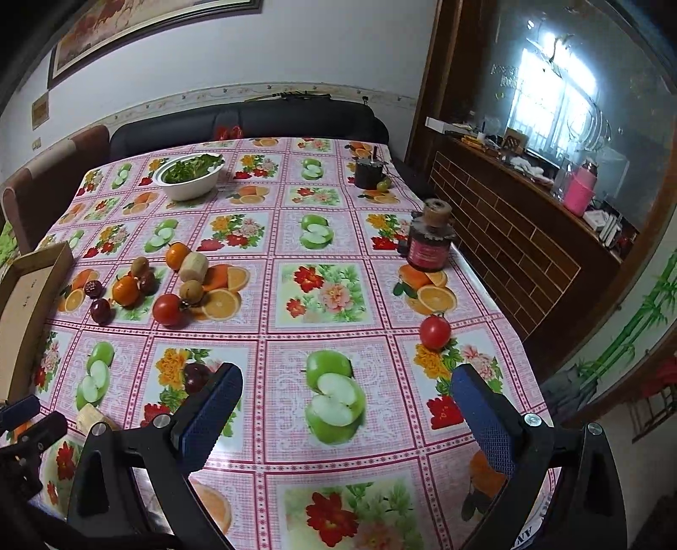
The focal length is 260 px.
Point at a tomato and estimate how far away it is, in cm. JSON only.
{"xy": [433, 331], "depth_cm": 23.6}
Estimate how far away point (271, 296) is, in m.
0.272
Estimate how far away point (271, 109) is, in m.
1.211
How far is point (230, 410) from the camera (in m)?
0.091
